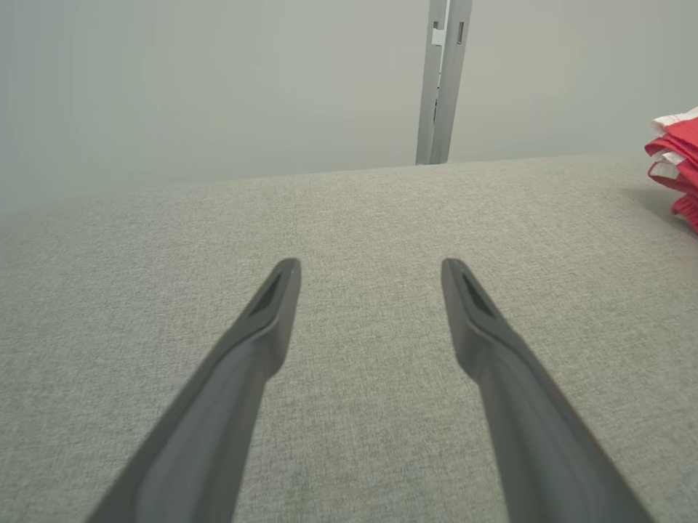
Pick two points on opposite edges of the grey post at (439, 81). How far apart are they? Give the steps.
True size ≈ 7.2 cm
Edges: (423, 80), (459, 83)
Size in the image = √((459 - 423)² + (83 - 80)²) = 36 px
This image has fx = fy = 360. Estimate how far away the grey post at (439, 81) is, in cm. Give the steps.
Depth = focal length · true size / size in the image = 360 · 7.2 / 36 = 72.0 cm
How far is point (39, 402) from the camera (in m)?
0.179
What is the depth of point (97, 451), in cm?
16.1
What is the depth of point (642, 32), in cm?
67.3
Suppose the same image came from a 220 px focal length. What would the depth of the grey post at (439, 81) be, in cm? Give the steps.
Depth = focal length · true size / size in the image = 220 · 7.2 / 36 = 44.0 cm
